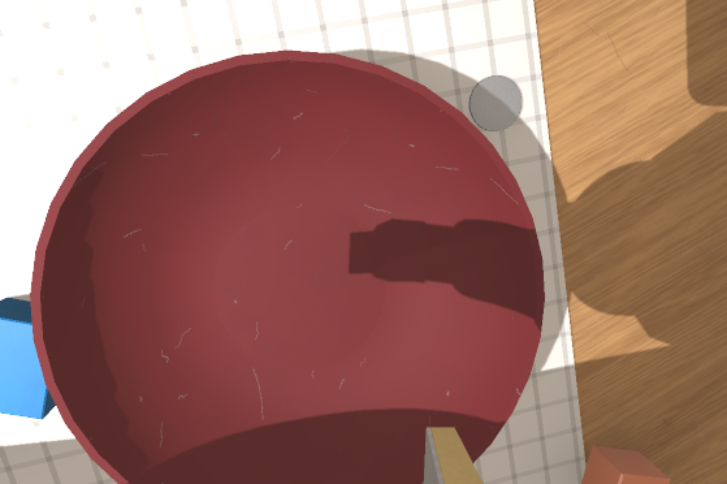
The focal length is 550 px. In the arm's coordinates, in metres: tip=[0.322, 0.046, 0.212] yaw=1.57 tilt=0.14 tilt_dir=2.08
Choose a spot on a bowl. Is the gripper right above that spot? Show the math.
Bowl: pixel (285, 294)
Where the gripper would land: (250, 281)
Gap right in the picture: about 0.014 m
Gap up in the picture: about -0.006 m
Picture right, in the arm's axes = (cos(yaw), sin(yaw)) = (cos(1.57), sin(1.57)) = (0.001, 1.000)
Picture up, in the arm's axes = (-sin(yaw), cos(yaw)) = (-1.000, 0.001)
Move = gap right * picture right + gap up * picture up = 0.014 * (0.001, 1.000) + (-0.006) * (-1.000, 0.001) = (0.006, 0.014) m
Goal = tip + move = (0.322, 0.046) + (0.006, 0.014) = (0.328, 0.060) m
Length of the move = sqrt(0.006^2 + 0.014^2) = 0.015 m
Lined up (within 0.02 m)? 0.015 < 0.02, so yes
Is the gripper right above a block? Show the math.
Block: pixel (5, 363)
Where the gripper would land: (250, 281)
Gap right in the picture: about -0.087 m
Gap up in the picture: about -0.025 m
Picture right, in the arm's axes = (cos(yaw), sin(yaw)) = (cos(1.57), sin(1.57)) = (0.001, 1.000)
Picture up, in the arm's axes = (-sin(yaw), cos(yaw)) = (-1.000, 0.001)
Move = gap right * picture right + gap up * picture up = -0.087 * (0.001, 1.000) + (-0.025) * (-1.000, 0.001) = (0.025, -0.087) m
Goal = tip + move = (0.322, 0.046) + (0.025, -0.087) = (0.347, -0.041) m
Length of the move = sqrt(0.025^2 + (-0.087)^2) = 0.091 m
Lined up (within 0.02 m)? 0.091 >= 0.02, so no
